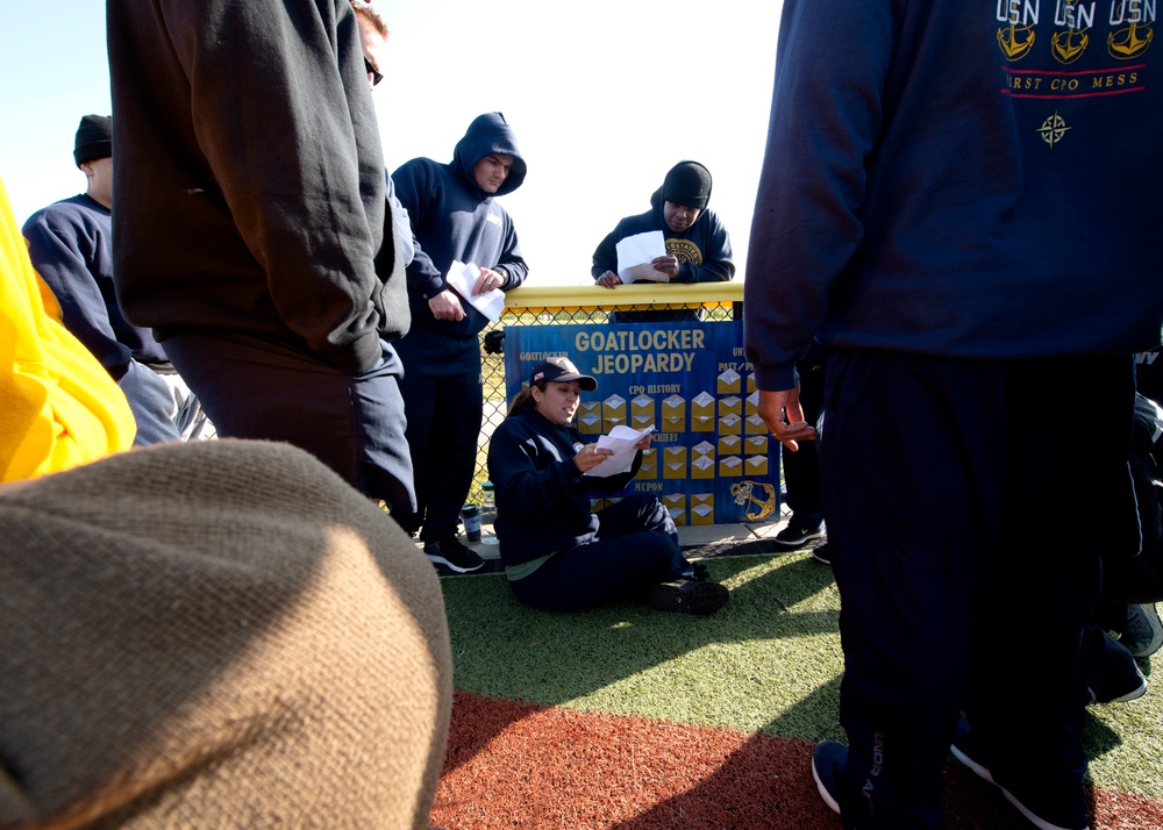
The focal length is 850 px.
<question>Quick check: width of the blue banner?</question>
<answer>116 centimetres</answer>
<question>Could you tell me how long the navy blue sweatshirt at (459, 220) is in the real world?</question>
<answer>74 centimetres</answer>
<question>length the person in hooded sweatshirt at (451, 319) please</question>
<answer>152 centimetres</answer>
